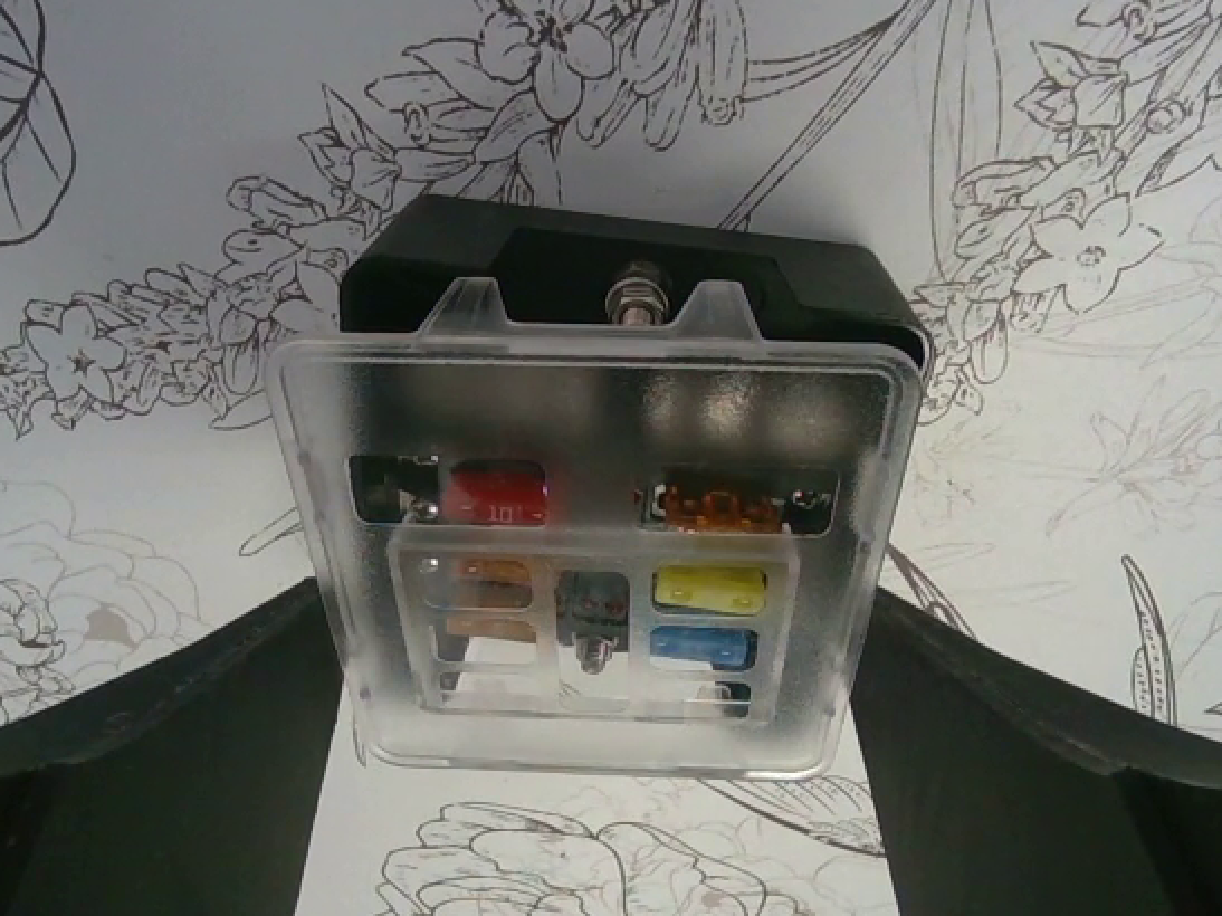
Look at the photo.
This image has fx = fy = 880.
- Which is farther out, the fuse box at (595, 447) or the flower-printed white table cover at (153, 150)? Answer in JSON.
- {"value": "flower-printed white table cover"}
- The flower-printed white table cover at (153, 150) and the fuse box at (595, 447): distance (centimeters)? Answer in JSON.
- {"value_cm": 9.6}
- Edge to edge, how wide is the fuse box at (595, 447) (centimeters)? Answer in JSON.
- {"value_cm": 8.2}
